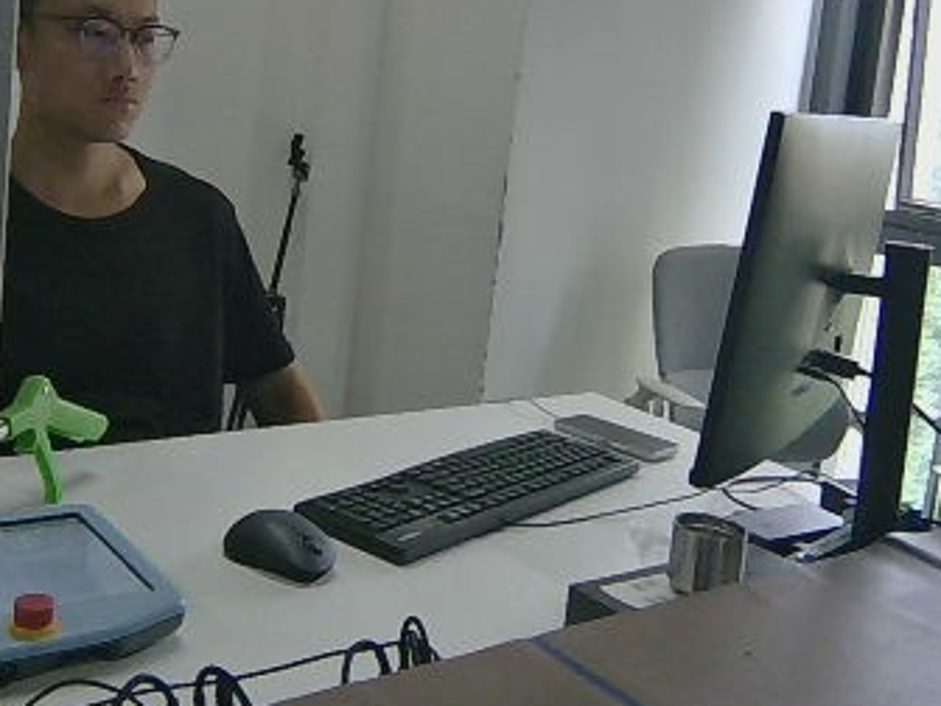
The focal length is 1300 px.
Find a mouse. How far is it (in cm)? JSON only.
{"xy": [281, 544], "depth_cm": 114.2}
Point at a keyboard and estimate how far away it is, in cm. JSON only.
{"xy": [432, 505], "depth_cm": 129.6}
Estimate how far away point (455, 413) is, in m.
1.691
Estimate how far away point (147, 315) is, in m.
1.564
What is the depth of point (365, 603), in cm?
109.3
